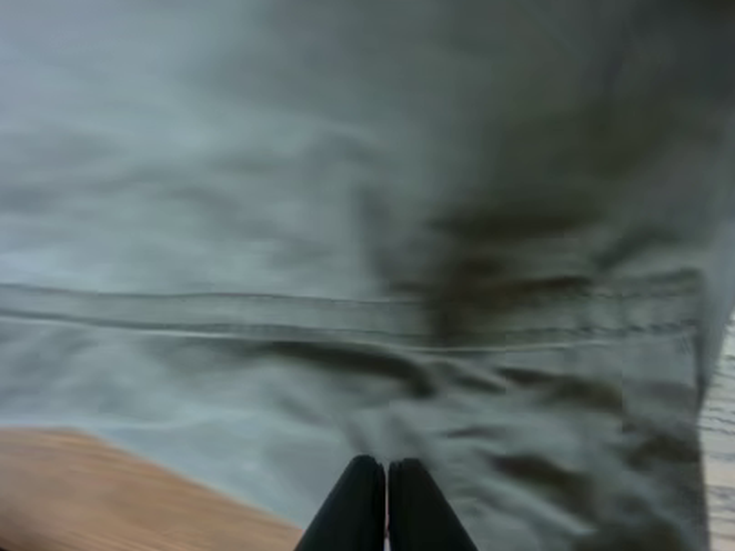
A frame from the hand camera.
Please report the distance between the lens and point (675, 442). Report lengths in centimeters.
~13.0 cm
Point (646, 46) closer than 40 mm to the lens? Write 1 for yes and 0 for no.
0
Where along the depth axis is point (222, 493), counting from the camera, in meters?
~0.224 m
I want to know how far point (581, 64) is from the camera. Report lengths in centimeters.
~9.6 cm
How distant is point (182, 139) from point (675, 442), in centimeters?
~13.2 cm
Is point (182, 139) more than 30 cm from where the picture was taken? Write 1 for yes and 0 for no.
0
